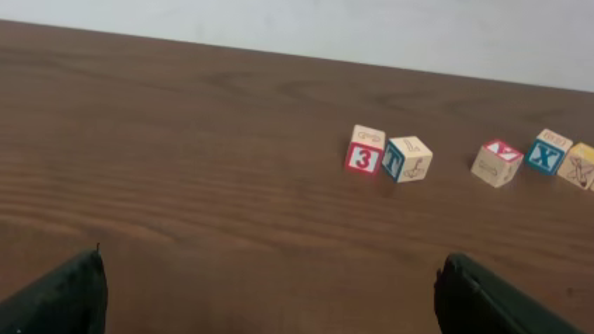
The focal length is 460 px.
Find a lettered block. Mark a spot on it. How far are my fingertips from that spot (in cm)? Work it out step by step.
Where the fingertips would meet: pixel (268, 275), depth ≈ 9.5 cm
Lettered block: pixel (368, 139), depth ≈ 40.7 cm
Ahead = object depth - fingertip depth = 40.7 - 9.5 = 31.2 cm
Right of the fingertips ≈ 8.6 cm
Down from the fingertips ≈ -1.1 cm
Total distance = sqrt(ahead^2 + right^2 + down^2) = sqrt(31.2^2 + 8.6^2 + (-1.1)^2) = 32.4 cm
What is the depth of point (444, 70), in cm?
63.4
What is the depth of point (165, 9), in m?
0.581
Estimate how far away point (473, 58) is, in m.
0.625
